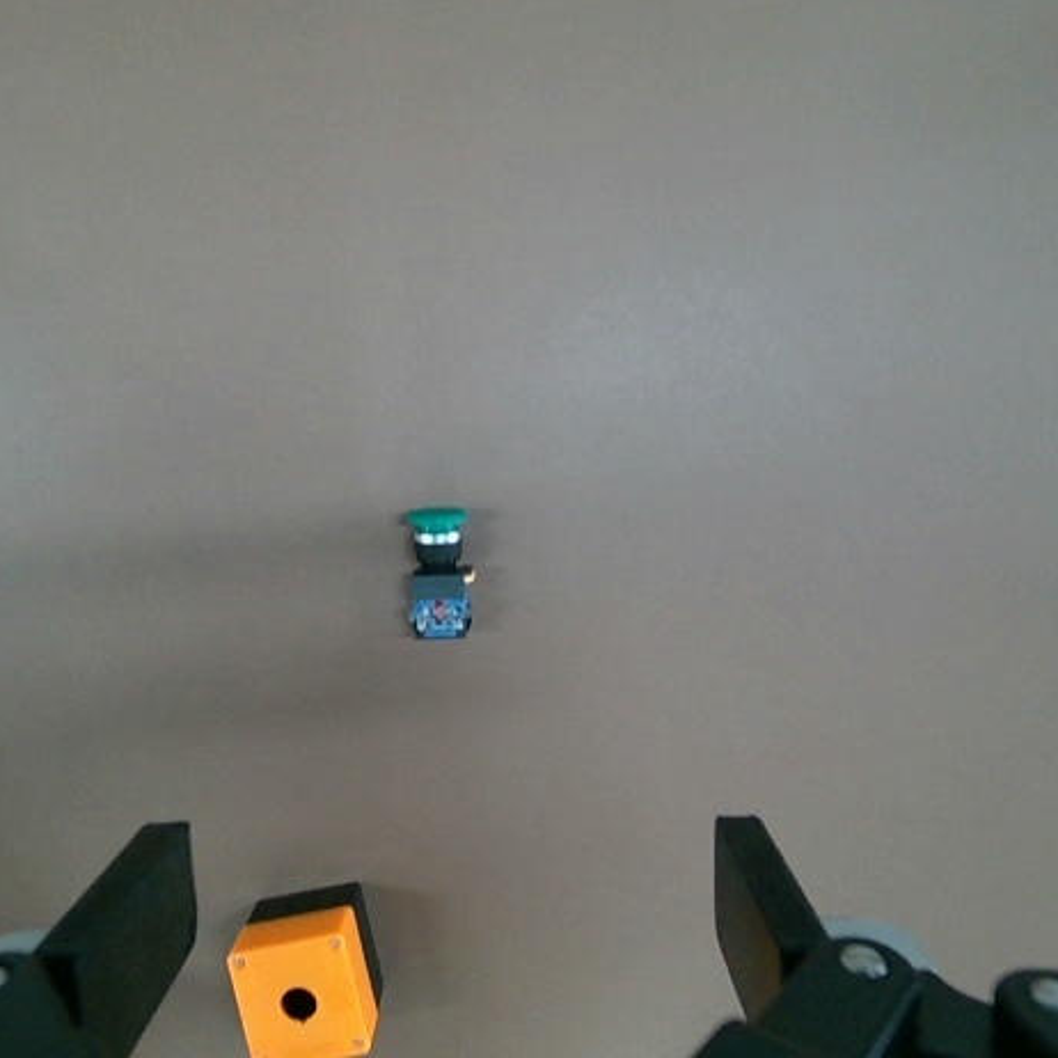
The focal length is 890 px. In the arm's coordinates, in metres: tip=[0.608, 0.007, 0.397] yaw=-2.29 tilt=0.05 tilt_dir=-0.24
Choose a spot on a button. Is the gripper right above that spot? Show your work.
Button: pixel (438, 573)
Where the gripper would land: (505, 559)
Error right in the image ≈ -0.040 m
Error up in the image ≈ -0.004 m
Image right, in the arm's axes = (cos(yaw), sin(yaw)) = (cos(-2.29), sin(-2.29)) = (-0.659, -0.752)
Image up, in the arm's axes = (-sin(yaw), cos(yaw)) = (0.752, -0.659)
Move = error right × image right + error up × image up = -0.040 × (-0.659, -0.752) + (-0.004) × (0.752, -0.659) = (0.023, 0.033) m
Goal = tip + move = (0.608, 0.007) + (0.023, 0.033) = (0.631, 0.040) m
Length of the move = √(0.023² + 0.033²) = 0.040 m
Lined up (within 0.02 m)? 0.040 ≥ 0.02, so no
